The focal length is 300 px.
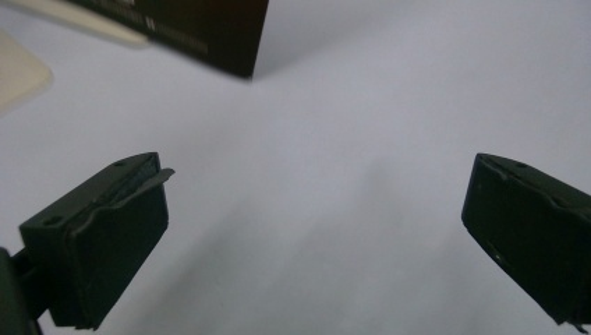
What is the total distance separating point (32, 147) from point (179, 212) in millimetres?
76

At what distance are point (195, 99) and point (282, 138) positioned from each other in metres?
0.050

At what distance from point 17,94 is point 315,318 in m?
0.176

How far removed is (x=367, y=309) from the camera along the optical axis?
0.384 ft

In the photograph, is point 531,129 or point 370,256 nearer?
point 370,256

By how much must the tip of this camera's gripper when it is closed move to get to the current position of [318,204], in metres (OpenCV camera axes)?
(0.000, 0.014, 0.024)

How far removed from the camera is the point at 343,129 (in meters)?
0.156

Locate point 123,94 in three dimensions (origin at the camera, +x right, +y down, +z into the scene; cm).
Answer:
(-8.9, -3.8, 15.5)

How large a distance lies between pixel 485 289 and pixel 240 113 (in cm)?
13.6

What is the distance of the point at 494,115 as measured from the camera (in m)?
0.168

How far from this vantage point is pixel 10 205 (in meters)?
0.123

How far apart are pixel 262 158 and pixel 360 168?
4.7cm

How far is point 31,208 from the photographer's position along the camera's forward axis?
12.4 cm

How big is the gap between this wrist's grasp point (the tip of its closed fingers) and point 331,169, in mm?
34

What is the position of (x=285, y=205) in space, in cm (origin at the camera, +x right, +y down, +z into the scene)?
(-0.5, 1.7, 13.4)

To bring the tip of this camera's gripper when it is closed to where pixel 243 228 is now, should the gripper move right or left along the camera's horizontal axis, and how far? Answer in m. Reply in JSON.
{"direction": "left", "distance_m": 0.032}

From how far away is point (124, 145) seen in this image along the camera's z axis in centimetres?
14.1

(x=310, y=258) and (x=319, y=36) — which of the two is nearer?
(x=310, y=258)

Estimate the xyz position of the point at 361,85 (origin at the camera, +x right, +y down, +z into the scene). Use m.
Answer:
(0.037, -0.046, 0.171)

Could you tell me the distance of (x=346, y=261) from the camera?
125mm

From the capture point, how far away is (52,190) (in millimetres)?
128

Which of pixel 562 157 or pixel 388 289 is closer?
pixel 388 289

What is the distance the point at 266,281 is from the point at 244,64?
0.109m

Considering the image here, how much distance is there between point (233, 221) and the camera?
12.9 cm

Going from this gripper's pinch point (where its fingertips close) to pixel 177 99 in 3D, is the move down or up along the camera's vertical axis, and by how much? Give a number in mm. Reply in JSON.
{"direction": "up", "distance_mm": 37}
